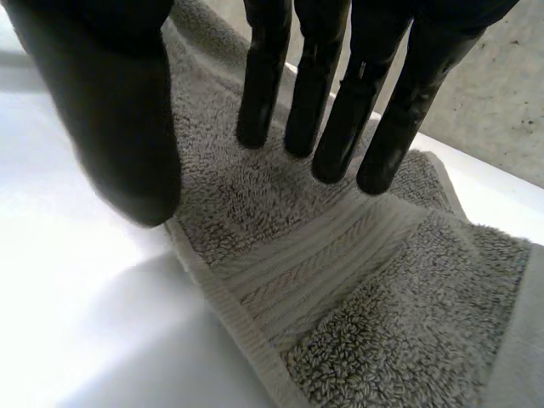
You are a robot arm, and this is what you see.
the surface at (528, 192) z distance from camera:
47 centimeters
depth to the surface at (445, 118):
55 centimeters
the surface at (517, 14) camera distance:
47 centimeters
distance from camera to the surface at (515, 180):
50 centimeters
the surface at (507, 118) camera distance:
50 centimeters
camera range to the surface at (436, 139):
57 centimeters
